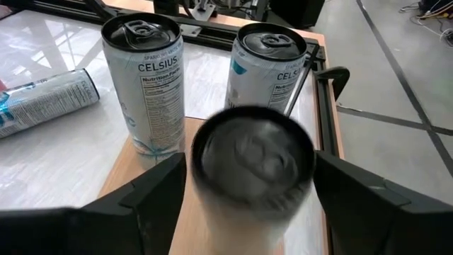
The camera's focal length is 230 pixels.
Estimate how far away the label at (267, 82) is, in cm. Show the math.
Real size ≈ 5.3 cm
Edges: (229, 72), (293, 90)
Apparent size = sqrt((293 - 229)^2 + (90 - 72)^2) = 66 px
Depth = focal length * real size / apparent size = 230 * 5.3 / 66 = 18.5 cm
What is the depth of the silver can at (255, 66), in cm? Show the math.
Real size ≈ 5.5 cm
Edges: (231, 63), (302, 72)
Apparent size = sqrt((302 - 231)^2 + (72 - 63)^2) = 72 px
Depth = focal length * real size / apparent size = 230 * 5.5 / 72 = 17.6 cm
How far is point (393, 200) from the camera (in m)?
0.065
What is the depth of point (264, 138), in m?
0.106
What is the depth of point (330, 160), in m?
0.096
